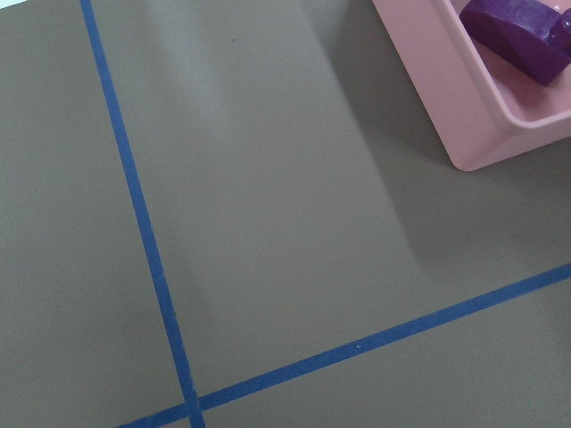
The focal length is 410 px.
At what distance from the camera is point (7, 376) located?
313 millimetres

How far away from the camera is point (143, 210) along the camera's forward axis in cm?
34.1

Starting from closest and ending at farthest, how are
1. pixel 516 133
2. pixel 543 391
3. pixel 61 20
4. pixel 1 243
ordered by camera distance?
pixel 516 133 < pixel 543 391 < pixel 1 243 < pixel 61 20

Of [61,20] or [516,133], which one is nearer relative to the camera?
[516,133]

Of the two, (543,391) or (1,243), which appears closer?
(543,391)

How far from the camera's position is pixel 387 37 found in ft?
1.219

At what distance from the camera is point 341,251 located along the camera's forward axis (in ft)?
1.071

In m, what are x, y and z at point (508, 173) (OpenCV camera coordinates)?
(0.180, -0.035, 0.336)

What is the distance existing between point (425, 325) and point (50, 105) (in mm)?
367

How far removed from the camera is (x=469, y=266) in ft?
1.048

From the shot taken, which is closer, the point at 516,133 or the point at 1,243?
the point at 516,133

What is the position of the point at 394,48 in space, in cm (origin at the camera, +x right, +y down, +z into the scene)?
(9.7, -14.9, 36.9)

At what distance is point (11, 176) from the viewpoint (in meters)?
0.353

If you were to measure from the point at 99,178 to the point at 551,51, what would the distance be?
1.242 feet

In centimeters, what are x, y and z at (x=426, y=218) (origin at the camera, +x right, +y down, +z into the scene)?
(11.2, 0.1, 33.0)

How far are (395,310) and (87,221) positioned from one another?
0.840ft

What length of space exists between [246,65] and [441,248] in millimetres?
228

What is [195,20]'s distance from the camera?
0.384 meters

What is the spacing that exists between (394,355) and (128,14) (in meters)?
0.380

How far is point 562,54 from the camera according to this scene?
0.319m

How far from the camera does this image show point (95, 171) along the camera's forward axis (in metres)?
0.351

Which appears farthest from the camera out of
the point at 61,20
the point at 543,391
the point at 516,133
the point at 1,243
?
the point at 61,20

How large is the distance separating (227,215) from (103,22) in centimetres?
22.5
